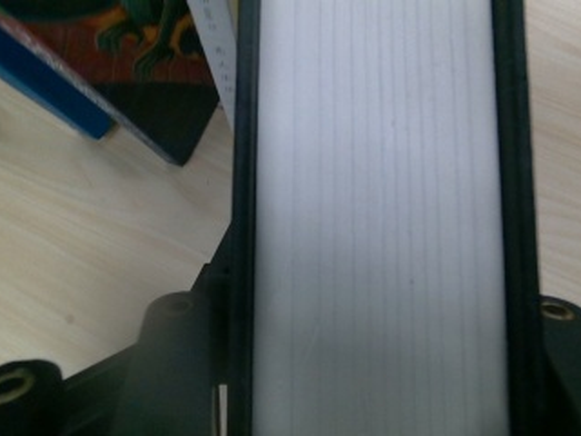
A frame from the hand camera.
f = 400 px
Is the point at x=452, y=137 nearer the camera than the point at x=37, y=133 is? yep
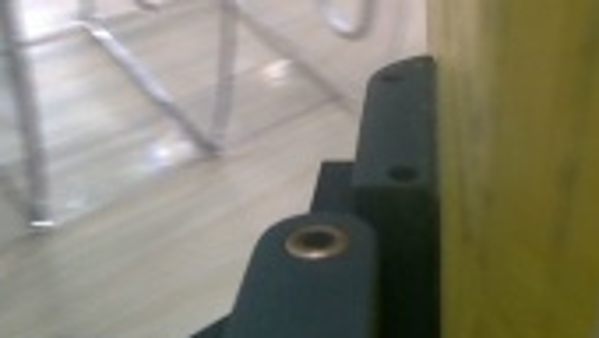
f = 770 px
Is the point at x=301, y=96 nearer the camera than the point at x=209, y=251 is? nope
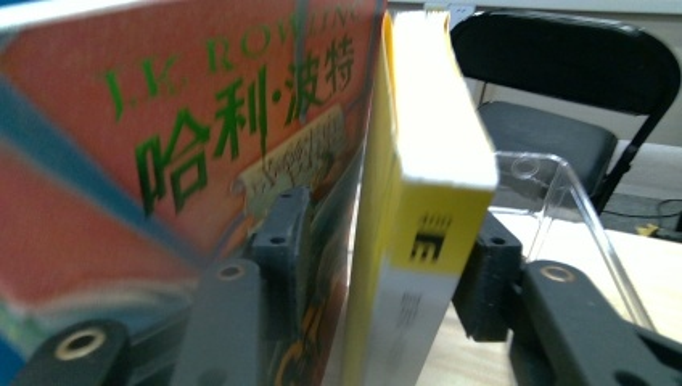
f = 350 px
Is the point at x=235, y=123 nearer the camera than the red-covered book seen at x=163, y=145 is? nope
